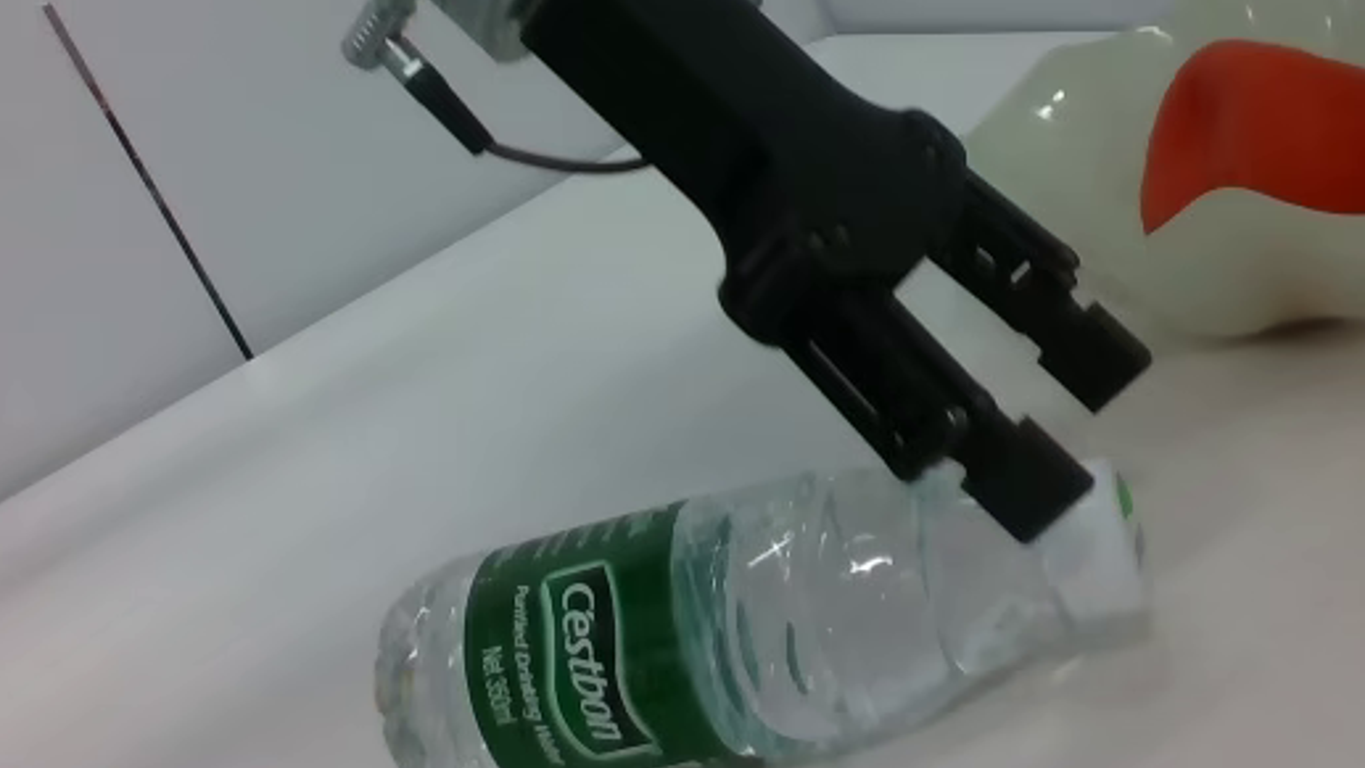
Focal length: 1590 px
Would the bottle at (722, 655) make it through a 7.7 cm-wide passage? Yes
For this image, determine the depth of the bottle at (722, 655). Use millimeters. Somewhere near 337 mm.
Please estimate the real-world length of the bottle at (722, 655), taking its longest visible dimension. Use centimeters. 17.5 cm or so.
